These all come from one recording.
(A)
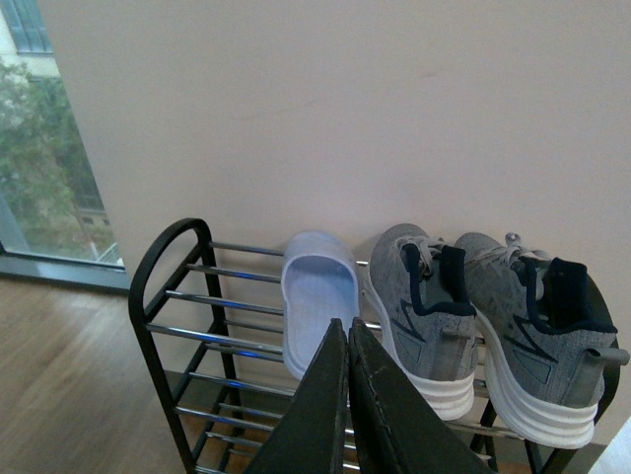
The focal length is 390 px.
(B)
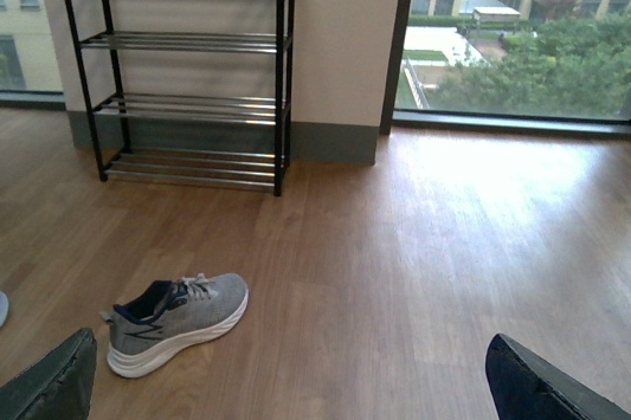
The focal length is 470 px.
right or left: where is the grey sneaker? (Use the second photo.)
left
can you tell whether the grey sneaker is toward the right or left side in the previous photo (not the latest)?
right
